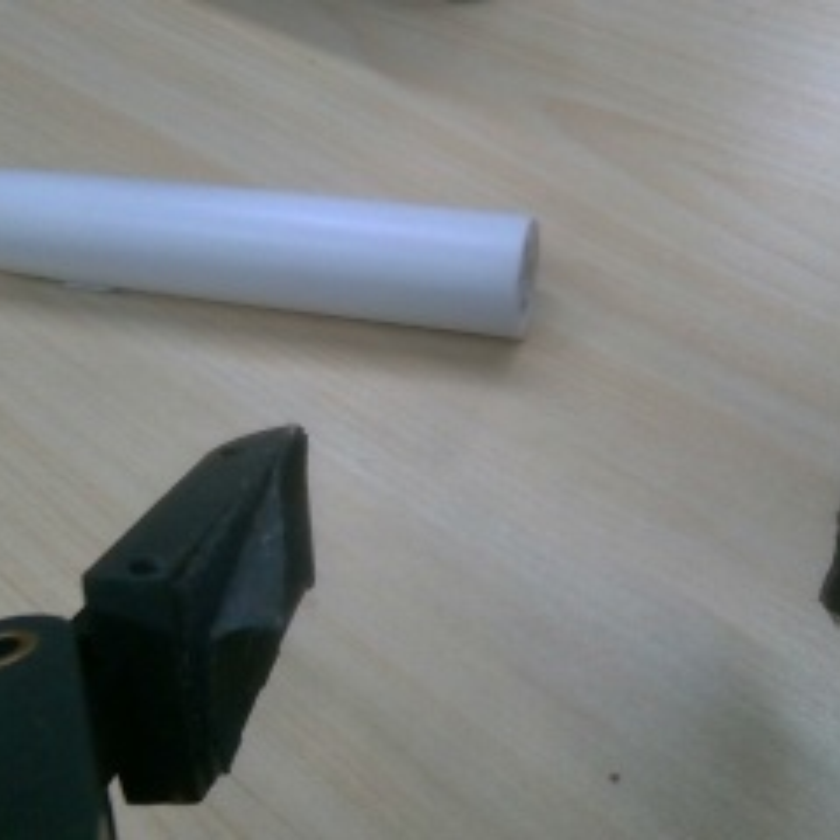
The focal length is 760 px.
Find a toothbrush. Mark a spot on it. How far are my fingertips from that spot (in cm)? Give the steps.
Where the fingertips would meet: pixel (562, 464), depth ≈ 11.2 cm
Toothbrush: pixel (397, 264), depth ≈ 15.7 cm
Ahead = object depth - fingertip depth = 15.7 - 11.2 = 4.5 cm
Right of the fingertips ≈ -3.1 cm
Down from the fingertips ≈ -3.9 cm
Distance = √(ahead² + right² + down²) = √(4.5² + (-3.1)² + (-3.9)²) = 6.7 cm
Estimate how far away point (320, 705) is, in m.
0.13
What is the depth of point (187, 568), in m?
0.07
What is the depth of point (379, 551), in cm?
14.6
